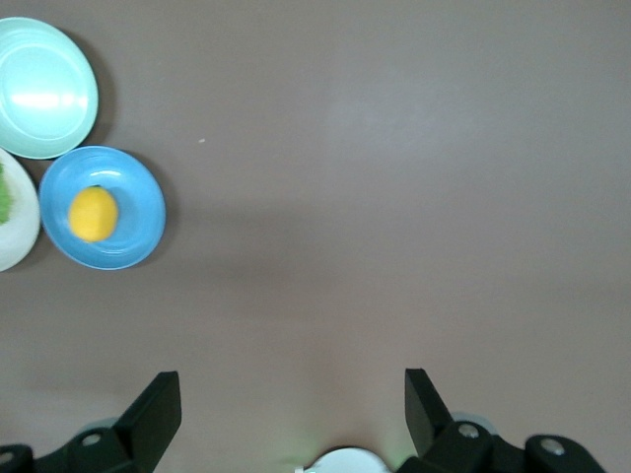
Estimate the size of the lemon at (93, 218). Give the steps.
Real size ≈ 8.3 cm
Endpoints: (93, 186), (93, 241)
Size in pixels = 241 - 186 = 55 px
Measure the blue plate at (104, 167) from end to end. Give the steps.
Real size ≈ 19.3 cm
Endpoints: (40, 207), (165, 207)
Size in pixels = 165 - 40 = 125 px
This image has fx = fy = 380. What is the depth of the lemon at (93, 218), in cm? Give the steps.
Depth = focal length * real size / size in pixels = 380 * 8.3 / 55 = 57.3 cm
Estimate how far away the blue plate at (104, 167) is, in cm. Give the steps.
Depth = focal length * real size / size in pixels = 380 * 19.3 / 125 = 58.7 cm
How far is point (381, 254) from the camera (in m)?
0.631
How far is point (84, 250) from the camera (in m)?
0.620
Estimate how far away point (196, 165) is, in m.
0.603
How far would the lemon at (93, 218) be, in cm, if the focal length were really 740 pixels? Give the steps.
Depth = focal length * real size / size in pixels = 740 * 8.3 / 55 = 111.7 cm
